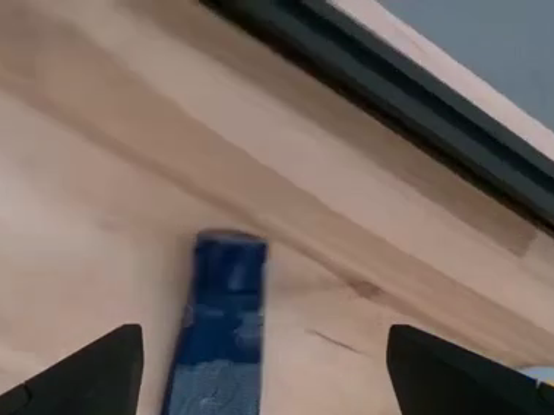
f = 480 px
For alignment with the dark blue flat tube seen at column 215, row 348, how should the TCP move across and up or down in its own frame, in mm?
The gripper should go 14 mm left and 35 mm down.
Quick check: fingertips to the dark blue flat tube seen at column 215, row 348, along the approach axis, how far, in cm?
About 6 cm along the axis.
